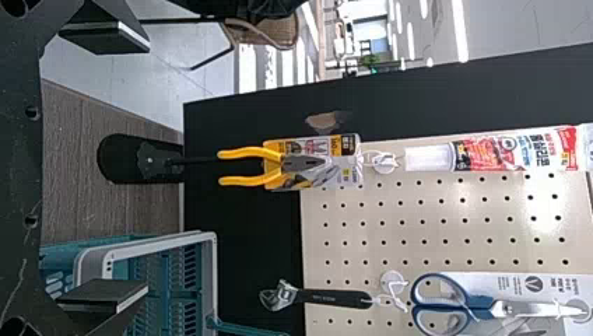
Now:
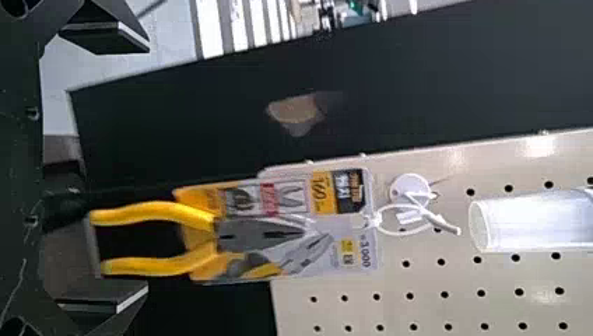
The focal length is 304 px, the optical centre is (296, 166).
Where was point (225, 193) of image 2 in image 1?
[288, 144]
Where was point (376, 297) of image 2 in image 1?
[363, 225]
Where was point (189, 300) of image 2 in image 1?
[241, 239]
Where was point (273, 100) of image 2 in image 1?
[310, 114]
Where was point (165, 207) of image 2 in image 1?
[257, 150]
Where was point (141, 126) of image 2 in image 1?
[226, 126]
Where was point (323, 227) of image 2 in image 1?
[335, 162]
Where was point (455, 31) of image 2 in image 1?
[415, 82]
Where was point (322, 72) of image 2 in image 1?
[340, 100]
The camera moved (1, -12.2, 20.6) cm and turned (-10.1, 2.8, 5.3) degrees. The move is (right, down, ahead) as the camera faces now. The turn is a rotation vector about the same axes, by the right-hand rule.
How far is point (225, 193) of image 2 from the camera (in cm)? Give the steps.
Same point in image 1: (288, 144)
Lens distortion: small
Corrected for the turn = (288, 144) rotated by (10.1, -2.8, -5.3) degrees = (268, 90)
Disparity in y = 90 - 193 = -103 px
Pixels from centre = 90 - 166 = -76 px
Depth = (focal length * move down - pixels from centre * move ahead) / disparity = (304 * (-12.2) - (-76) * 20.6) / (-103) = (-3708.8 - (-1565.6)) / (-103) = -2143.2 / (-103) = 20.8 cm
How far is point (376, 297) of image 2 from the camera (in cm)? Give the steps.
Same point in image 1: (363, 225)
Lens distortion: small
Corrected for the turn = (363, 225) rotated by (10.1, -2.8, -5.3) degrees = (349, 165)
Disparity in y = 165 - 297 = -132 px
Pixels from centre = 165 - 166 = -1 px
Depth = (focal length * move down - pixels from centre * move ahead) / disparity = (304 * (-12.2) - (-1) * 20.6) / (-132) = (-3708.8 - (-20.6)) / (-132) = -3688.2 / (-132) = 27.9 cm
